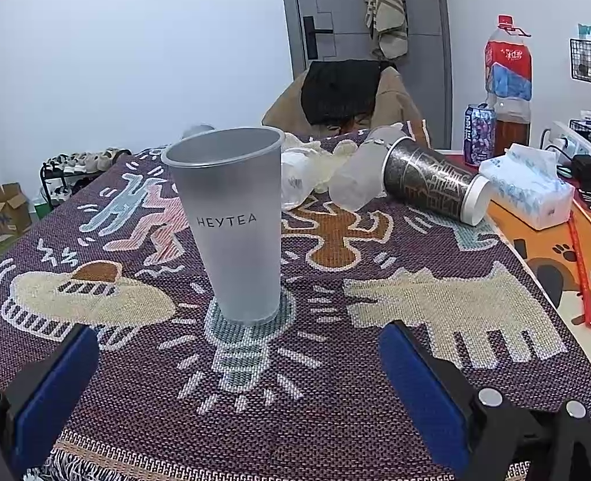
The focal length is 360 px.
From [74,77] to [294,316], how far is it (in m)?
2.227

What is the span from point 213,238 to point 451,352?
0.200 m

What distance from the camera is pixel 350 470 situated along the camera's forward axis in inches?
7.01

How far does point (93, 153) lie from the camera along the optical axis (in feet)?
6.458

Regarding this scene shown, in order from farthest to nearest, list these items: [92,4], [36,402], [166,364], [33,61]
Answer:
1. [33,61]
2. [92,4]
3. [166,364]
4. [36,402]

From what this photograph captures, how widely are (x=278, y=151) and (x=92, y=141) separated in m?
2.214

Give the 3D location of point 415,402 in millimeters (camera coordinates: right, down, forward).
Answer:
(35, 45, 89)

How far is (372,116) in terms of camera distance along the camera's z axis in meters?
1.070

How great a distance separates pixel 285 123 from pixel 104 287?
3.302ft

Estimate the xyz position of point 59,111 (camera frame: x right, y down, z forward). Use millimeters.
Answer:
(-1510, -841, 1821)

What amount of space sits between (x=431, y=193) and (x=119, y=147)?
6.751 feet

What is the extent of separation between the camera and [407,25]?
1.581 metres

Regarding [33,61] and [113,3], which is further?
[33,61]

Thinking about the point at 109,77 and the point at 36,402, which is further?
the point at 109,77

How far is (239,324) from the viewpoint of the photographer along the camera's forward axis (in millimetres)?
294

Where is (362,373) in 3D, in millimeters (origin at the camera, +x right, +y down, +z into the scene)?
(51, 96, 244)

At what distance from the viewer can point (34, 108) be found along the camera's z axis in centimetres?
179.8

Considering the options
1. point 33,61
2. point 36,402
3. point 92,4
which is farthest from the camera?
point 33,61

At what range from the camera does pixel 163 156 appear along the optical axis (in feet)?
0.741

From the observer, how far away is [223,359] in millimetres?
262

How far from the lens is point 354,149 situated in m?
0.661

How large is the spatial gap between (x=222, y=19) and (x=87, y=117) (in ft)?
3.454
